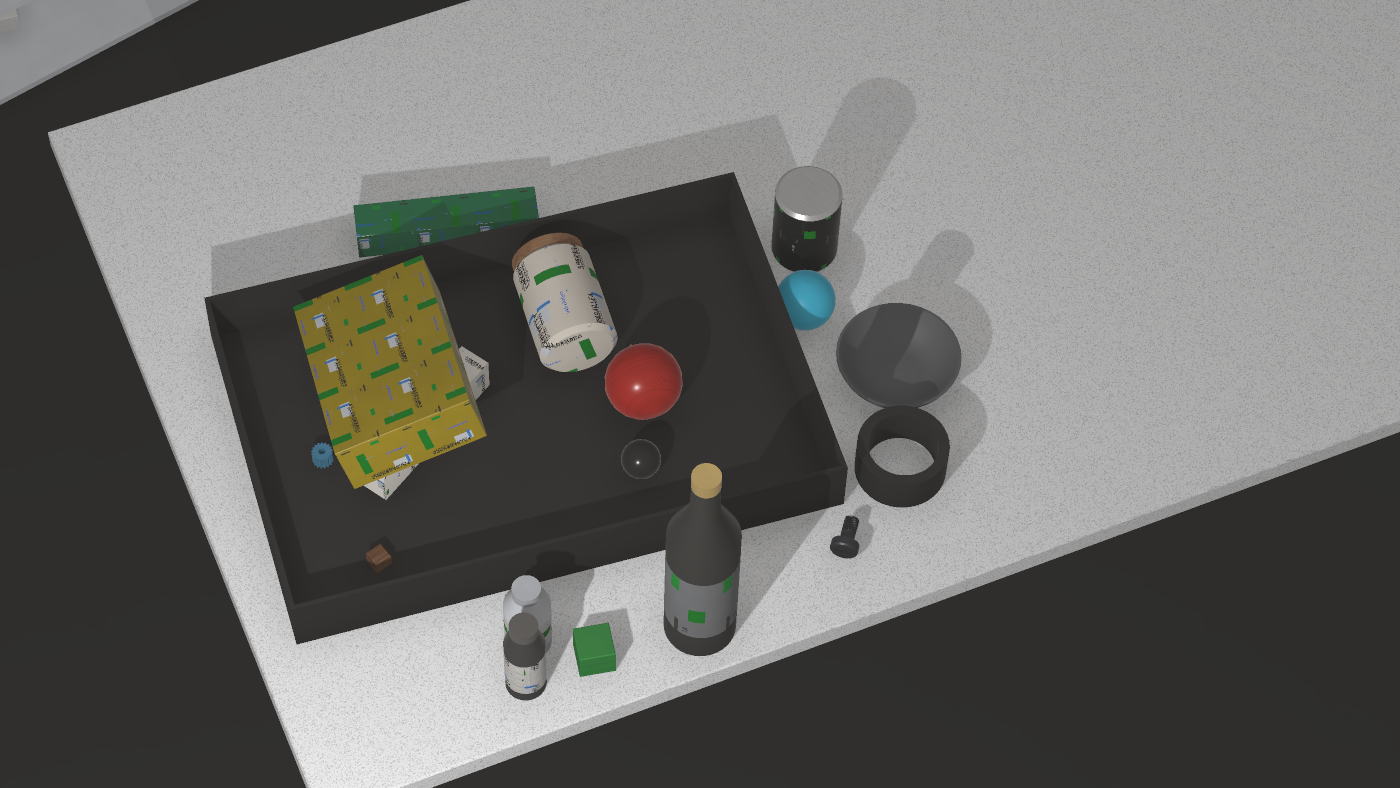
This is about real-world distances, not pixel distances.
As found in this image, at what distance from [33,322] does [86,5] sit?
0.557 m

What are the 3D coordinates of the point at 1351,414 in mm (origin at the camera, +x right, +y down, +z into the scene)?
(712, 22, 3727)

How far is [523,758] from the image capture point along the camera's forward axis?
14.502 feet

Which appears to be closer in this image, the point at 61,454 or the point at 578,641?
the point at 578,641

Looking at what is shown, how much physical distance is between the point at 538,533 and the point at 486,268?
0.342 meters

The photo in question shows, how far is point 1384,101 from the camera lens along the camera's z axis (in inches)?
155.79

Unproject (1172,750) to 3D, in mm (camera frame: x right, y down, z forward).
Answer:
(616, 465, 4447)

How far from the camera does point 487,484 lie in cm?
365.1

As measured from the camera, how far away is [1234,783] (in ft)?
14.512

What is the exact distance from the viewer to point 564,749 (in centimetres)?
442.8

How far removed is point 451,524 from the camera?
362.4 cm

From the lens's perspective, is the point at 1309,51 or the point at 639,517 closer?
the point at 639,517

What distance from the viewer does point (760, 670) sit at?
14.752 ft

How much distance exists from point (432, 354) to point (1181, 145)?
0.931m

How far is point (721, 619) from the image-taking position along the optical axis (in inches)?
137.59

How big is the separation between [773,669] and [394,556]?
1.007 m

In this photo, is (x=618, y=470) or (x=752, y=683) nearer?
(x=618, y=470)
